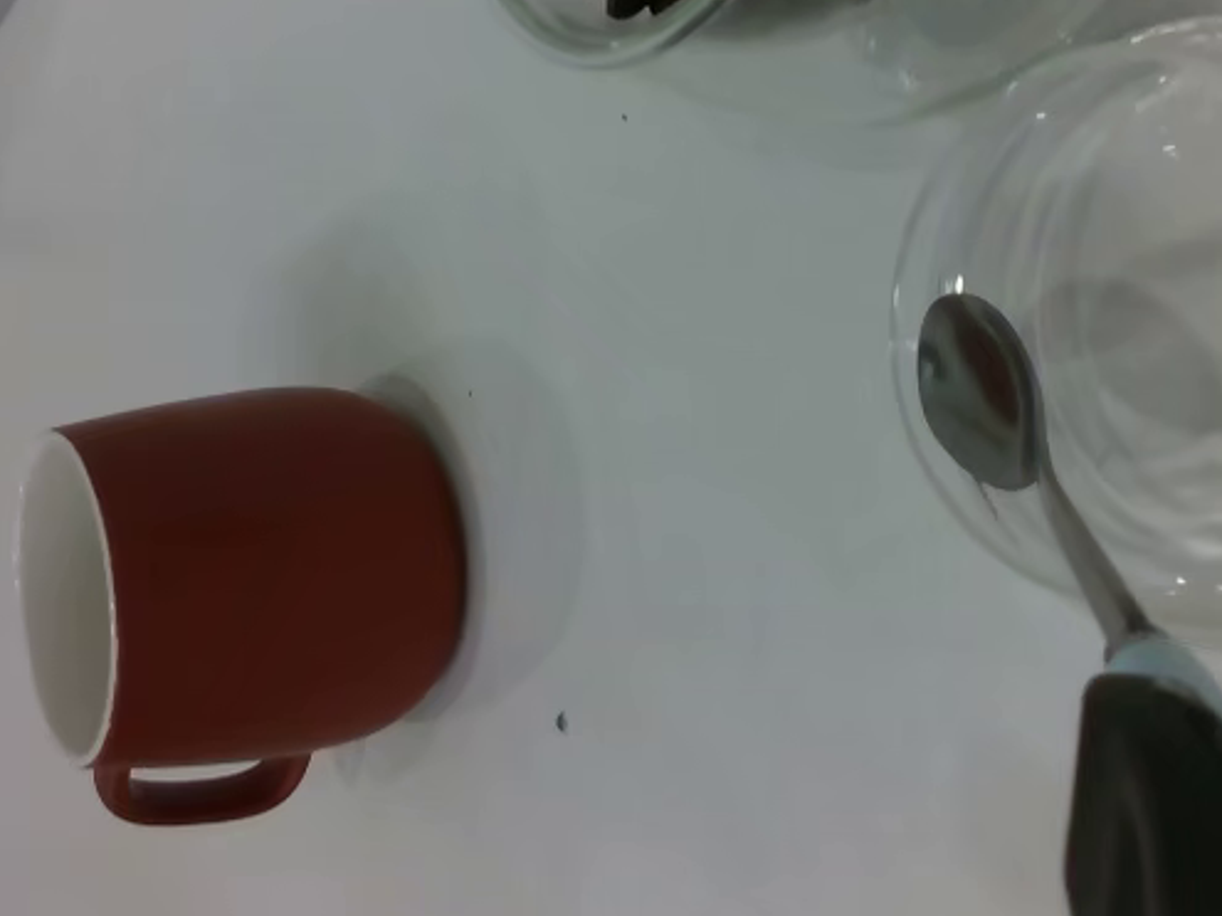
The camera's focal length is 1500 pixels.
The scene depth at the red cup is 33.7 centimeters.
The handle at (208,801) lies at roughly 40.6 centimeters from the camera.
A string stretched from the spoon at (976,374) to the red cup at (243,561) would measure 19.4 centimeters.
The true width of the red cup is 11.0 centimeters.
